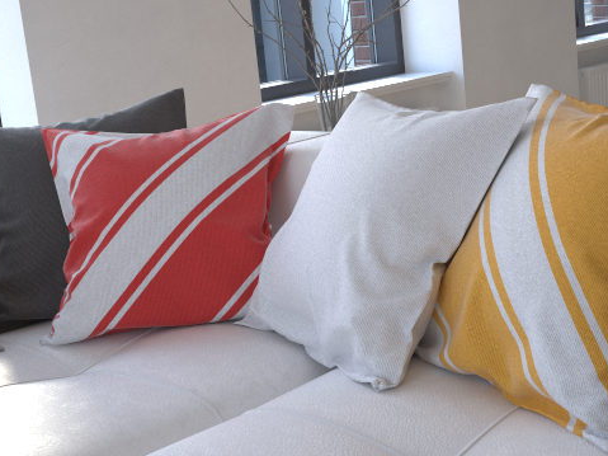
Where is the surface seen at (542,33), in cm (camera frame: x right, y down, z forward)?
(119, -97, 569)

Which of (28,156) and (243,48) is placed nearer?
(28,156)

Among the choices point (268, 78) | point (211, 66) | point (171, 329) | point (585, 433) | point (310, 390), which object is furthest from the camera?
point (268, 78)

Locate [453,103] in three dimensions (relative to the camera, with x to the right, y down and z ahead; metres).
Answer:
(0.70, -0.58, 5.31)

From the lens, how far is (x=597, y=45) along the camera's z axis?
20.4 feet

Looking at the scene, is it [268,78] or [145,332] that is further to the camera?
[268,78]

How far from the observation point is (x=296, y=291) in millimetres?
1931

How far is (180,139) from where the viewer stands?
2242 mm

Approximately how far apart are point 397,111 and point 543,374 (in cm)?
69

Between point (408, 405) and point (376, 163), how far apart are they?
0.41 metres

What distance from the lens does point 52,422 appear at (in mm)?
1717

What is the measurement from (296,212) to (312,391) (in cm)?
37

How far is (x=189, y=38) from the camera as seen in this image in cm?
404

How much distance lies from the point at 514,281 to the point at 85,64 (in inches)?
96.6

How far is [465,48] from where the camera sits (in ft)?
17.2

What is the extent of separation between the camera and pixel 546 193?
1.59 m

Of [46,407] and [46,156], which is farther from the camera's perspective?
[46,156]

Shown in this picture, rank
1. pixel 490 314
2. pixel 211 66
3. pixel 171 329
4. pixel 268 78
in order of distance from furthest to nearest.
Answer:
1. pixel 268 78
2. pixel 211 66
3. pixel 171 329
4. pixel 490 314

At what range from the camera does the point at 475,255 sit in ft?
5.50

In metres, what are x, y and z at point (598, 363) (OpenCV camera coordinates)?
(0.38, 0.18, 1.46)

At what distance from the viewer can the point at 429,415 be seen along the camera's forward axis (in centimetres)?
161

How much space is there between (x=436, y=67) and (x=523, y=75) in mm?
526

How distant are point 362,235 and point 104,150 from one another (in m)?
0.69
